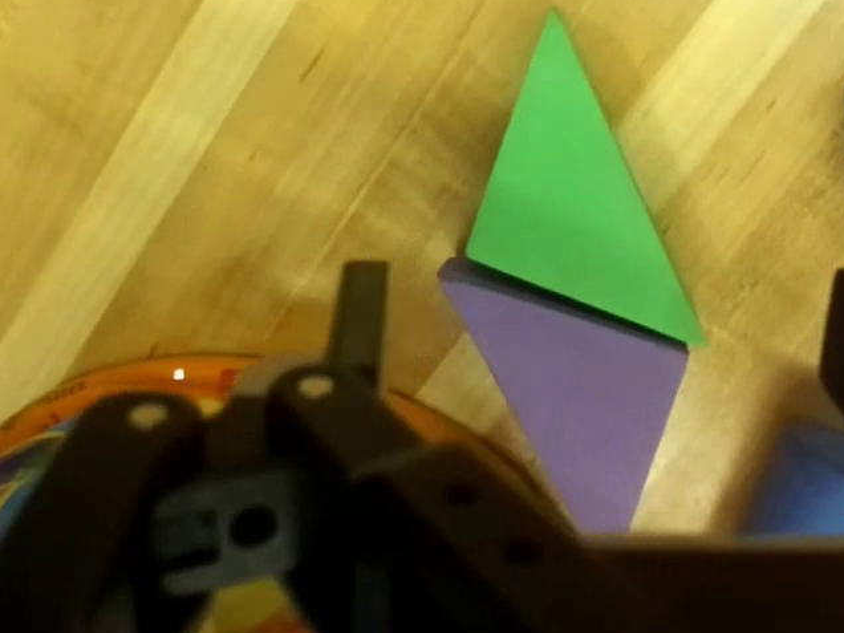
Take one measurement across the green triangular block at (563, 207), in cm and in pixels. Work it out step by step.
Actual size: about 5.2 cm
Edges: (466, 251), (630, 177)
Size in pixels = sqrt((630 - 466)^2 + (251 - 177)^2) = 180 px
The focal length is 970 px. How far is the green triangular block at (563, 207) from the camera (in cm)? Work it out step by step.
Depth = focal length * actual size / size in pixels = 970 * 5.2 / 180 = 28.0 cm
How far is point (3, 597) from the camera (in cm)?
8.4
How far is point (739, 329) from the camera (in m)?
0.309
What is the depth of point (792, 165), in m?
0.296
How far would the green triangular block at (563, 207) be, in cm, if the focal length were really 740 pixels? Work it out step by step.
Depth = focal length * actual size / size in pixels = 740 * 5.2 / 180 = 21.4 cm
